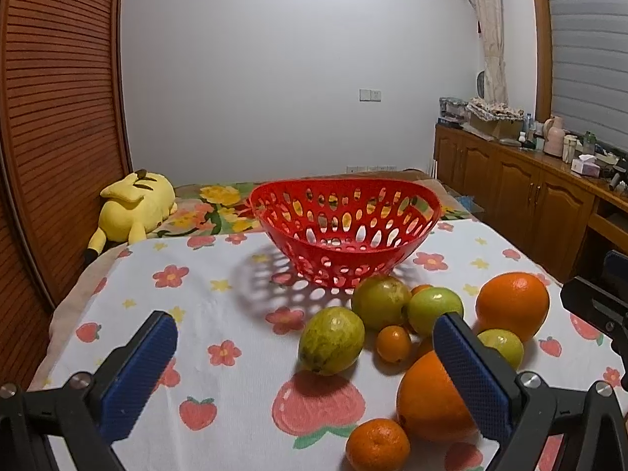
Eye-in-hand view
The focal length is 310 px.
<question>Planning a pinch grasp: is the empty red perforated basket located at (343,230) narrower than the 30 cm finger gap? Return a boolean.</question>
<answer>True</answer>
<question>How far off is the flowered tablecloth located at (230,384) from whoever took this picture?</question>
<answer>24.7 cm from the camera.</answer>
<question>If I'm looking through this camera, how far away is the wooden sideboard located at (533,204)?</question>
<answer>It's about 130.5 cm away.</answer>
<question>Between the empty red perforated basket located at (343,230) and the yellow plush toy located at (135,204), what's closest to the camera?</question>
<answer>That would be the empty red perforated basket.</answer>
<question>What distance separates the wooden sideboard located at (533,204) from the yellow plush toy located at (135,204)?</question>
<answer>My estimate is 183.0 cm.</answer>
